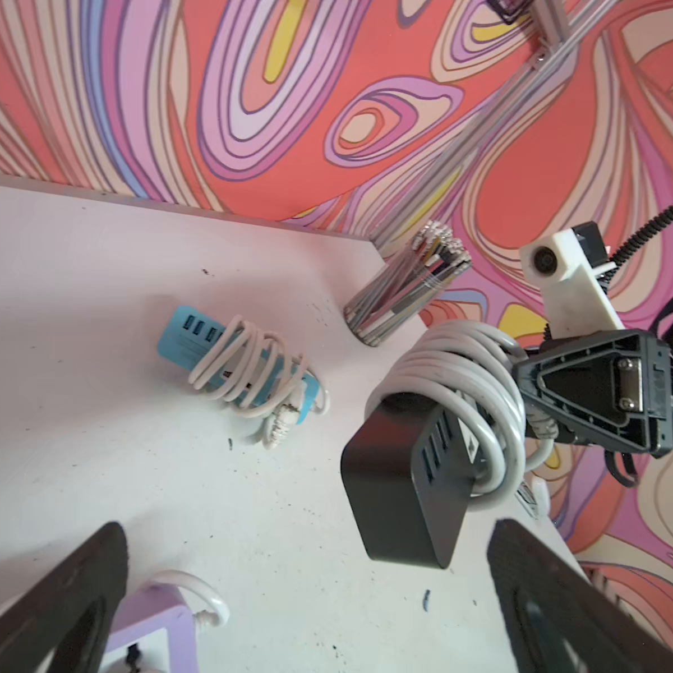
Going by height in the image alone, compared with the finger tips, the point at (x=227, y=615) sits lower.
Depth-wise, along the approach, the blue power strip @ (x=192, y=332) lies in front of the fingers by 23.5 cm.
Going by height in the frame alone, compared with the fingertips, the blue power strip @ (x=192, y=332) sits higher.
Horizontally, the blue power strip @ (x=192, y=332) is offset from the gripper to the left.
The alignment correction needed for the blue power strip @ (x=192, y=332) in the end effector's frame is 10.3 cm to the left and 6.4 cm down.
